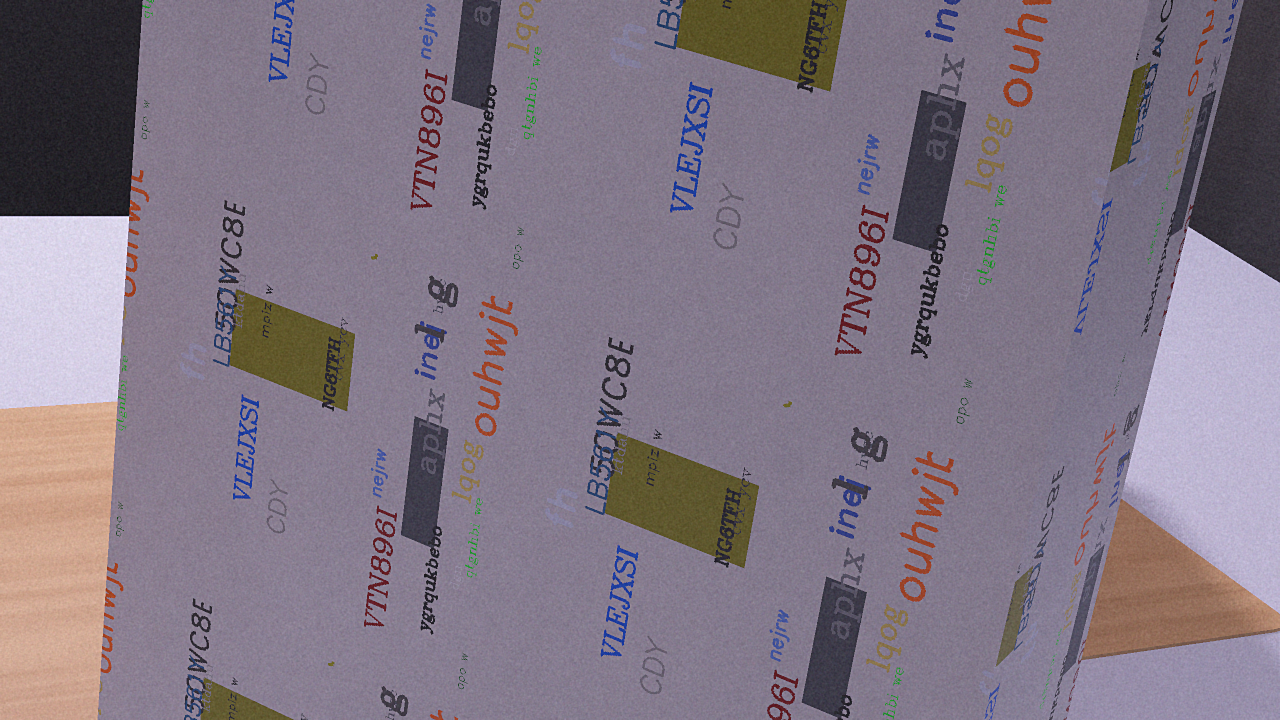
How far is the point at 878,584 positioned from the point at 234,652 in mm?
147

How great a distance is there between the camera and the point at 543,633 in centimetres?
42.3

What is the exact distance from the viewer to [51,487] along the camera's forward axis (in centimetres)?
65.8

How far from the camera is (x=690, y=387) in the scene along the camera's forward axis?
0.392 meters

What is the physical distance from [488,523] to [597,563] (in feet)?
0.077

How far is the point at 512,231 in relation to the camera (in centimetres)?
40.3

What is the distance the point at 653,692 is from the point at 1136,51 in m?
0.147

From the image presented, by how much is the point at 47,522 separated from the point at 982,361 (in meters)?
0.353

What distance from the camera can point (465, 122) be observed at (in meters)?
0.402

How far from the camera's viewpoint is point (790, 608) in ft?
1.292

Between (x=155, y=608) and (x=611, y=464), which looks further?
(x=155, y=608)

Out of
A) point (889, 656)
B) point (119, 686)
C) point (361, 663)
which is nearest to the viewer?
point (889, 656)

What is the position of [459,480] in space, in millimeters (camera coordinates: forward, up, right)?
(423, -22, -33)

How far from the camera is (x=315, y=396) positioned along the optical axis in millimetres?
436

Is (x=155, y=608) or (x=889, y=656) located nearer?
(x=889, y=656)

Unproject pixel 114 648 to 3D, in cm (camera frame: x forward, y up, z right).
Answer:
(48.2, -6.0, -10.9)

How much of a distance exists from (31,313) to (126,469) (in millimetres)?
325

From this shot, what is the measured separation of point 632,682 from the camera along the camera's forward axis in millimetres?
415

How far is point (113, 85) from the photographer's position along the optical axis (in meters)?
1.095

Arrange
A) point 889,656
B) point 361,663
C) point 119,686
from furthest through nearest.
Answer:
point 119,686 → point 361,663 → point 889,656

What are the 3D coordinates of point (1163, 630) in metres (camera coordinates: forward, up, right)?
(0.675, -0.079, 0.153)

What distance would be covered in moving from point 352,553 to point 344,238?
6.2cm
